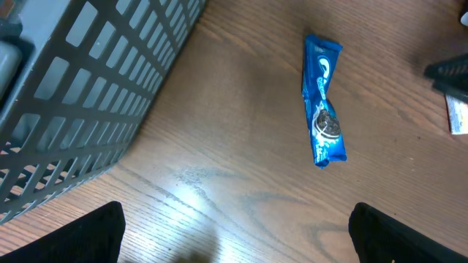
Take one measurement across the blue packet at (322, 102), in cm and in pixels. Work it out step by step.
Real size: about 19.4 cm
Edges: (320, 40), (325, 166)
Apparent size = sqrt((325 - 320)^2 + (166 - 40)^2) = 126 px
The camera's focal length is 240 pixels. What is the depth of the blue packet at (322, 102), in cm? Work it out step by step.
Distance = focal length * real size / apparent size = 240 * 19.4 / 126 = 37.0 cm
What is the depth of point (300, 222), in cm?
36.4
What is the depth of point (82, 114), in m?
0.184
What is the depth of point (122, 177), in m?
0.357
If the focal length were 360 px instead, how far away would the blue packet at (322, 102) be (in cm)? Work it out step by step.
Distance = focal length * real size / apparent size = 360 * 19.4 / 126 = 55.4 cm
